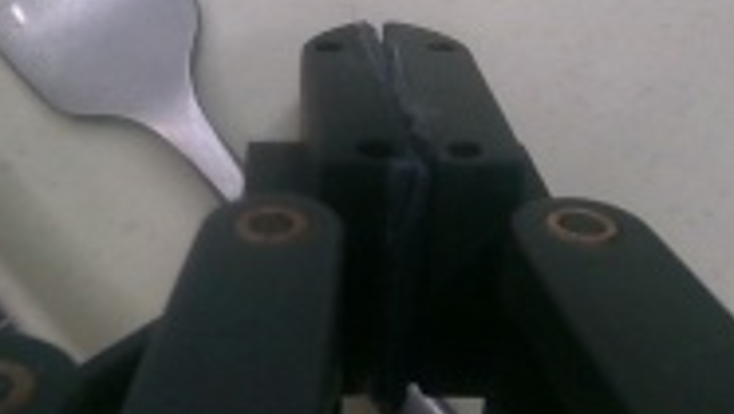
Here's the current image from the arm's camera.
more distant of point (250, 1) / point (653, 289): point (250, 1)
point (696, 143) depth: 11.9cm
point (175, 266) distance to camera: 10.9cm
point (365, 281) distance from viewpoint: 8.7cm
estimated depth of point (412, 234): 8.5cm
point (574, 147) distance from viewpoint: 11.7cm
